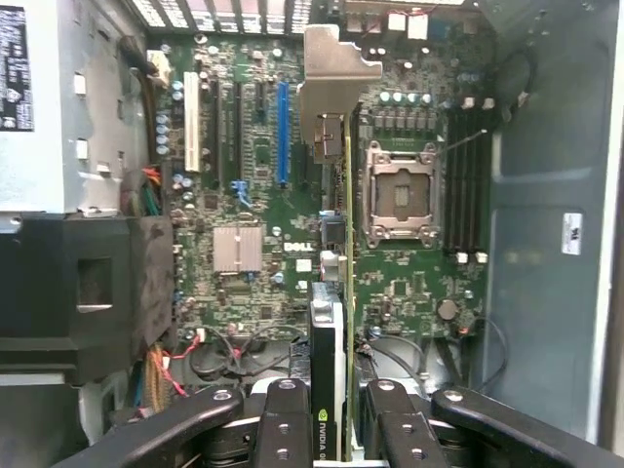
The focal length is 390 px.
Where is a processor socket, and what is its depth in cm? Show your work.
Location: (400, 184)
Endpoints: (400, 152), (400, 239)
Size in pixels = 239 − 152 = 87 px
Actual size ≈ 8.4 cm
Distance = focal length × actual size / size in pixels = 390 × 8.4 / 87 = 37.7 cm
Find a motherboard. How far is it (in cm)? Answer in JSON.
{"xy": [256, 212], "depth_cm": 36.4}
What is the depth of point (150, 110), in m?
0.340
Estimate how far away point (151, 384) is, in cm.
30.3
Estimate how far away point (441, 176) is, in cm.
37.7
